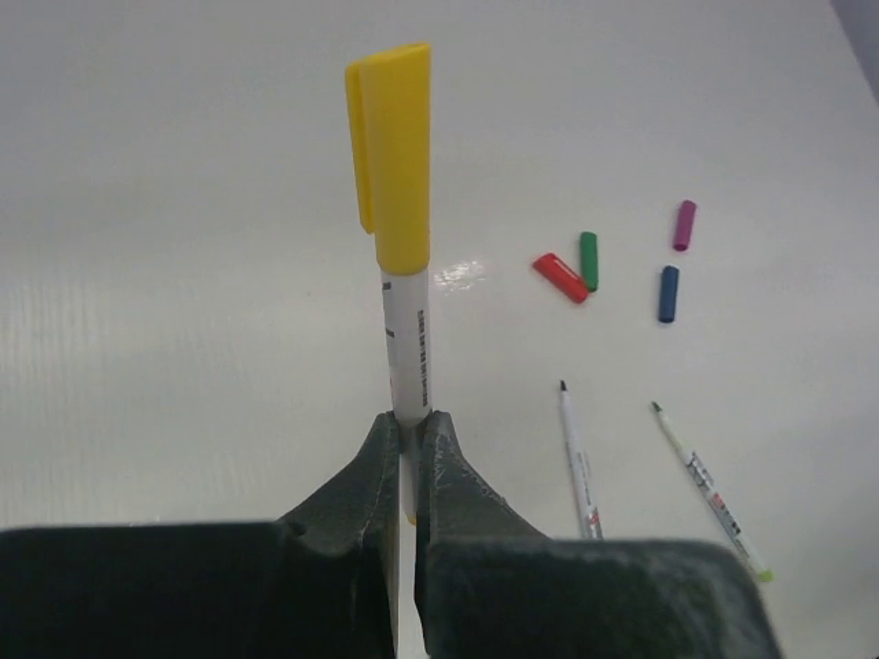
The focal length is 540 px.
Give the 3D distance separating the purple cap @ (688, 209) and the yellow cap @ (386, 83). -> About 389 mm.
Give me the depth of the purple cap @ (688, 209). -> About 411 mm.
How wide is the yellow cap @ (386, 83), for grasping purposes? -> About 13 mm.
